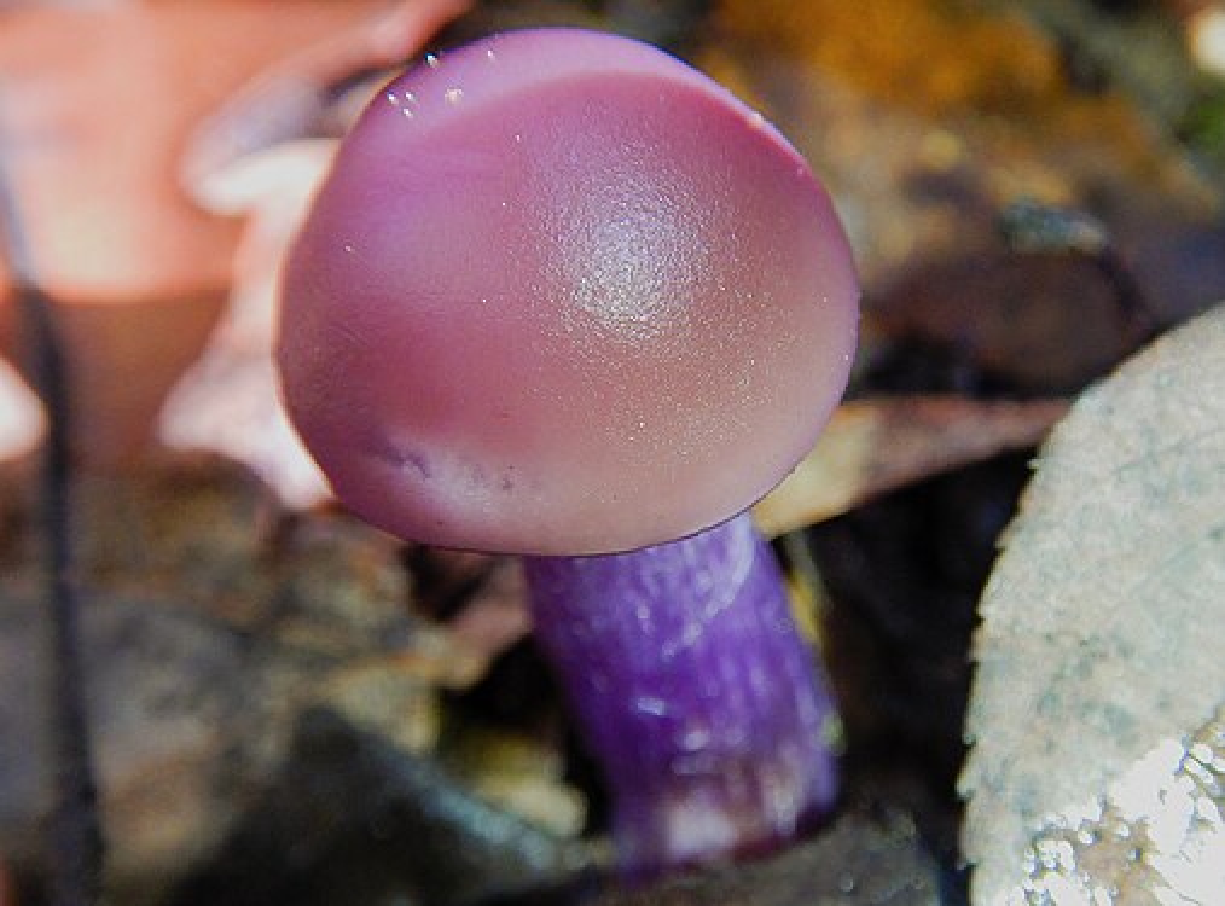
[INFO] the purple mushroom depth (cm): 11.4
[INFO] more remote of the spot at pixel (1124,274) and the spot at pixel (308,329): spot at pixel (1124,274)
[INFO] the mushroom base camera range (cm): 14.4
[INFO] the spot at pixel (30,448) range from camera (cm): 16.0
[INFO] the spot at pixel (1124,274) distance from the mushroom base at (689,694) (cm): 4.6
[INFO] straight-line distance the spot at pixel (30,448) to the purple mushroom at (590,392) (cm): 6.2
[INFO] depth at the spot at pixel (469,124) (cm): 11.5
